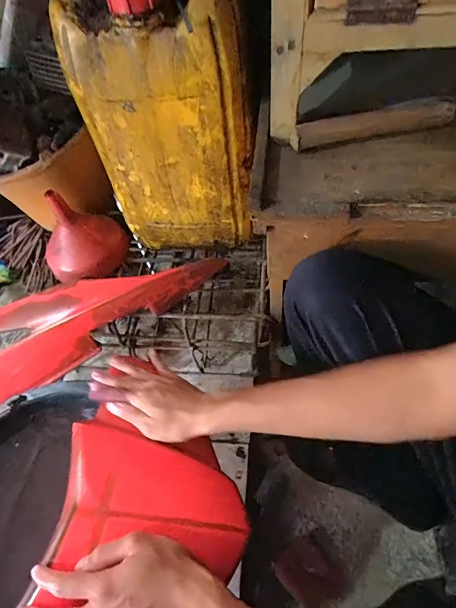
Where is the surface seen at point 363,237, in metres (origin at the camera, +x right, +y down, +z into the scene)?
(0.156, -0.077, 0.459)

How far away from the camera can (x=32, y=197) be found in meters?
0.710

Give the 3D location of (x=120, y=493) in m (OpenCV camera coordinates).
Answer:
(-0.122, 0.216, 0.454)

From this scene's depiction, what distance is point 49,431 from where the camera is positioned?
0.534 meters

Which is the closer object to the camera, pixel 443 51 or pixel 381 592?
pixel 443 51

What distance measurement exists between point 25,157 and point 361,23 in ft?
1.661

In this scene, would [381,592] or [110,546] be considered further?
[381,592]

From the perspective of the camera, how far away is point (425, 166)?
43.5 centimetres

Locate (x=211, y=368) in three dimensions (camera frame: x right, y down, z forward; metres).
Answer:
(-0.035, 0.135, 0.827)

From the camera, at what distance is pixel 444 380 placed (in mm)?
331

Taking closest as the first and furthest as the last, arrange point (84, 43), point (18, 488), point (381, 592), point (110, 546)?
point (110, 546), point (84, 43), point (18, 488), point (381, 592)

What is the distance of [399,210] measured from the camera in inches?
16.38

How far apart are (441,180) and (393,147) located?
0.076 metres

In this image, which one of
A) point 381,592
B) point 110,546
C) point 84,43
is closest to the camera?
point 110,546

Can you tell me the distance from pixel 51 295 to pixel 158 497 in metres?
0.353

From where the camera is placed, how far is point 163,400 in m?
0.471

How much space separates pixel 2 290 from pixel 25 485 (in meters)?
0.585

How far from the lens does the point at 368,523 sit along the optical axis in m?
0.676

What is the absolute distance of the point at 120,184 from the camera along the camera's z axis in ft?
1.964

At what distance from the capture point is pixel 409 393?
352mm

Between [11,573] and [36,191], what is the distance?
0.566 m

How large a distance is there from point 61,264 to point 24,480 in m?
0.338

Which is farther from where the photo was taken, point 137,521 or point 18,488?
point 18,488
